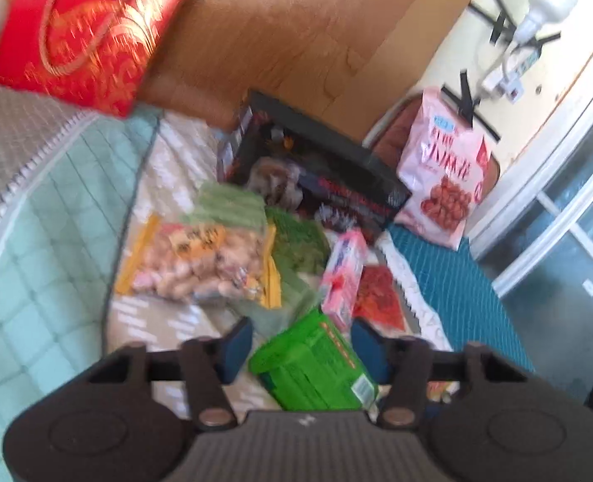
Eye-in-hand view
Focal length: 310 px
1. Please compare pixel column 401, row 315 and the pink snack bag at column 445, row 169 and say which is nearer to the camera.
pixel column 401, row 315
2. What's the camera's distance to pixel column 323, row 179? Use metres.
0.294 meters
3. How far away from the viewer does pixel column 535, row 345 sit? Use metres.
0.498 meters
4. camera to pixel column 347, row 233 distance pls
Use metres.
0.286 meters
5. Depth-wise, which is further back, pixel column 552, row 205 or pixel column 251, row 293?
pixel column 552, row 205
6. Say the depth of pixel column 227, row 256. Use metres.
0.166 meters
